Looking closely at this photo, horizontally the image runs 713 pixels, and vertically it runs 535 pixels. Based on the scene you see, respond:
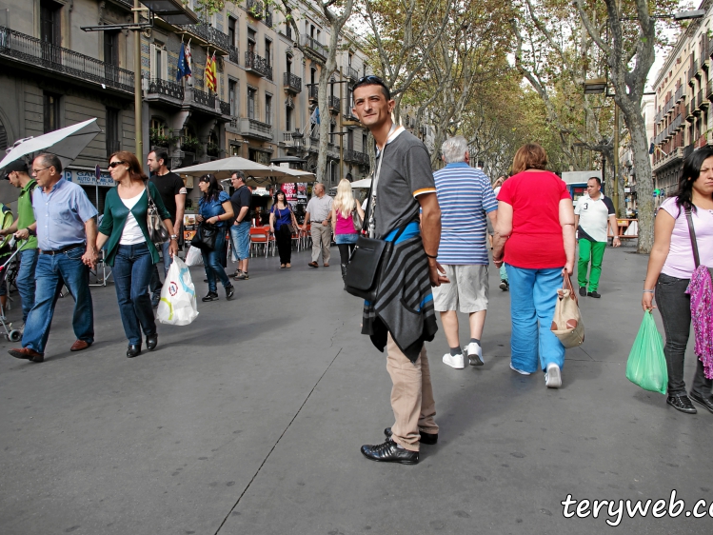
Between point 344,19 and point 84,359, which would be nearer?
point 84,359

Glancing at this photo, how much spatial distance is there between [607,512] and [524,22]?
25731mm

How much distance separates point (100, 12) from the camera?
1049 inches

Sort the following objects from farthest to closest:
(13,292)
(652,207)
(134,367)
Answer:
1. (652,207)
2. (13,292)
3. (134,367)

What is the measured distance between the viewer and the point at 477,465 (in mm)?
3349

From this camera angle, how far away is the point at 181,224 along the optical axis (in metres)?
9.24

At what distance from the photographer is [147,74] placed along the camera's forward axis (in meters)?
29.4

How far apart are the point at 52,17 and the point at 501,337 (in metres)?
24.2

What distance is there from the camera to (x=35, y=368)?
550 cm

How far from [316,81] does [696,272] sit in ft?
156

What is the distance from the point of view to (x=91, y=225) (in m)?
5.97

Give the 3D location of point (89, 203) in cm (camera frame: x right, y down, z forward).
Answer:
(-239, -58, 603)

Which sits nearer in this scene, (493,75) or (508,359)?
(508,359)

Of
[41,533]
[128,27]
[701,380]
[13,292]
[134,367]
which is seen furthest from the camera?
[128,27]

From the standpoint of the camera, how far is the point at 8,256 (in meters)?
8.21

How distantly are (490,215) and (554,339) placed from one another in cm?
118

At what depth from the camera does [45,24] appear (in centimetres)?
2432

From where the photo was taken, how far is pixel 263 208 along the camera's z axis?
3041 cm

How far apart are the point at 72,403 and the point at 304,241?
1578cm

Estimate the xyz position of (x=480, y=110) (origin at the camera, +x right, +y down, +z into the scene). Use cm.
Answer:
(875, -1107, 4738)

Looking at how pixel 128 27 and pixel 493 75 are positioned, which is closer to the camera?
pixel 128 27

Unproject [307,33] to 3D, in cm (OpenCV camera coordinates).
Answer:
(-331, -1596, 4591)

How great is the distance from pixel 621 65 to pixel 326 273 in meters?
8.99
